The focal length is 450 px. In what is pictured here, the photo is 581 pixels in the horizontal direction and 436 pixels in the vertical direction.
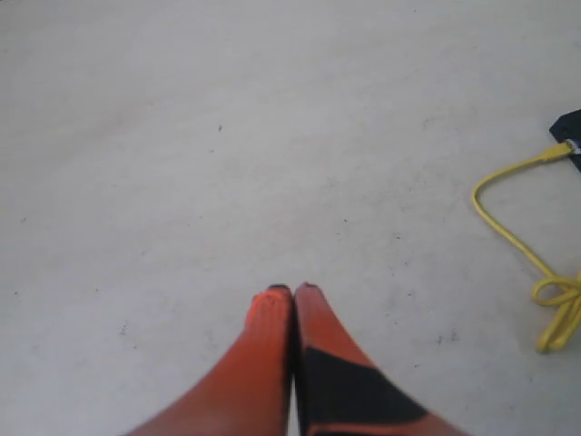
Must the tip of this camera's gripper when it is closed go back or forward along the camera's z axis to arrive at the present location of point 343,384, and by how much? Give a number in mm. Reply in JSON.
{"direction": "back", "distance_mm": 47}

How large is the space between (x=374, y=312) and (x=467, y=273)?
8.4cm

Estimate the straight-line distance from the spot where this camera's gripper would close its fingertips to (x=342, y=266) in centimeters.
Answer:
25.6

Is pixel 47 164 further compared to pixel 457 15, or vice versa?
pixel 457 15

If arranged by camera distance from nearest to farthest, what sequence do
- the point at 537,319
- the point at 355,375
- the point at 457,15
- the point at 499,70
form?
the point at 355,375 → the point at 537,319 → the point at 499,70 → the point at 457,15

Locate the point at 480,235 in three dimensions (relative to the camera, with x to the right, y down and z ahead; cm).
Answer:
(16.3, 3.2, 38.2)

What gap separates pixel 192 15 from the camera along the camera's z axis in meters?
0.496

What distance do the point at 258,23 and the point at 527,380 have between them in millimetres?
418

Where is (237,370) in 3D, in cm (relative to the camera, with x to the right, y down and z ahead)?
(-0.9, 2.9, 7.6)

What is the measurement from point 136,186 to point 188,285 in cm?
10.6

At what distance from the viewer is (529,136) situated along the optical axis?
426 mm

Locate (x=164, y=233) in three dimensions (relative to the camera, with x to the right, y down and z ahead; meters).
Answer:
(-0.106, 0.031, 0.384)

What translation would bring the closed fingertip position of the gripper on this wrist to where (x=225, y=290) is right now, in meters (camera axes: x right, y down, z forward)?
(-0.053, 0.043, 0.243)

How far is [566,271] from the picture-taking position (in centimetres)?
36.9

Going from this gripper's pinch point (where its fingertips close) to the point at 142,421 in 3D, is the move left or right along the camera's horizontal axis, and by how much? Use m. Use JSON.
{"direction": "left", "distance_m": 0.106}

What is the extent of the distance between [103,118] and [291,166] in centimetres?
19.1

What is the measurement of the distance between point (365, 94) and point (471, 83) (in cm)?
10.9

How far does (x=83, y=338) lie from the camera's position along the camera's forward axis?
34.7 centimetres

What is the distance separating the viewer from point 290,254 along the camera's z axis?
0.375 meters

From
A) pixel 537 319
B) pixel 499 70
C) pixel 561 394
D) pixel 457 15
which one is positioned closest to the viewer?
pixel 561 394

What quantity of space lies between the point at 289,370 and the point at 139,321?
0.287 metres

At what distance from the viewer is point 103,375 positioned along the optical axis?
13.19 inches

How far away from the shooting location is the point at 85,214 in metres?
0.392

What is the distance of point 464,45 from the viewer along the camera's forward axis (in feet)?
1.560

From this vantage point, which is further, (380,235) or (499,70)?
(499,70)

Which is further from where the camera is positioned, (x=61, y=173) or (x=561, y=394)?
(x=61, y=173)

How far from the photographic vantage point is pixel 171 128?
0.431 m
